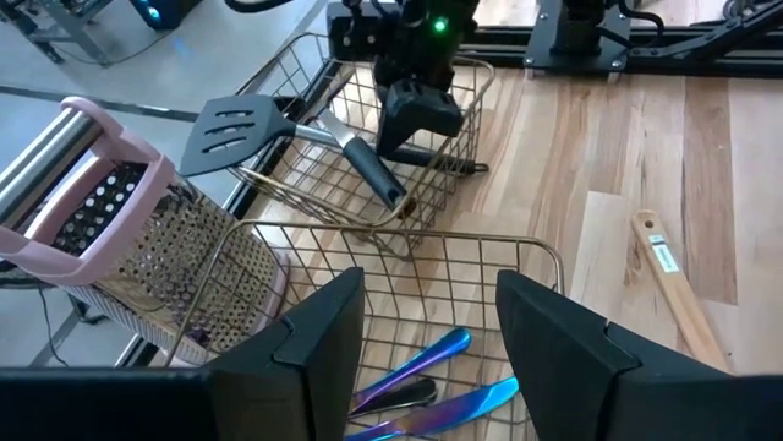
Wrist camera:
Question: how far ahead of the gripper tips is the utensil at (460, 409) along its axis
(Unit: millimetres) A rough figure will do. Write numbers in words.
Answer: One hundred seventy-three millimetres

Question: Is it a move to the right to line the TCP up with the utensil at (460, 409)?
Answer: Yep

